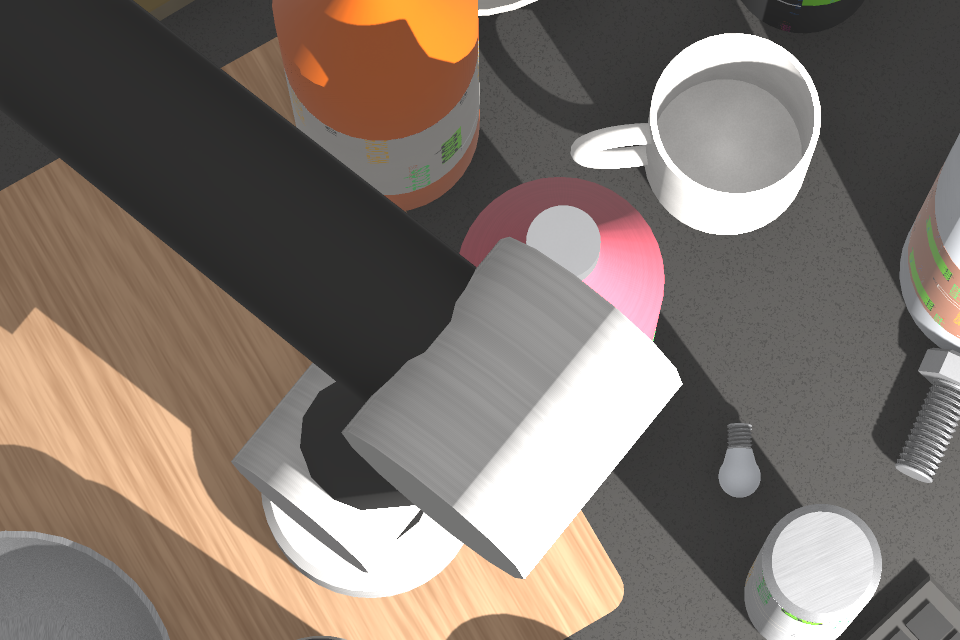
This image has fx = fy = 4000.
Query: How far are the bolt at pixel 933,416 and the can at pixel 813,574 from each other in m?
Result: 0.16
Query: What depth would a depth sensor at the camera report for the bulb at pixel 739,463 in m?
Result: 1.89
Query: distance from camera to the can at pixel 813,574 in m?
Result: 1.76
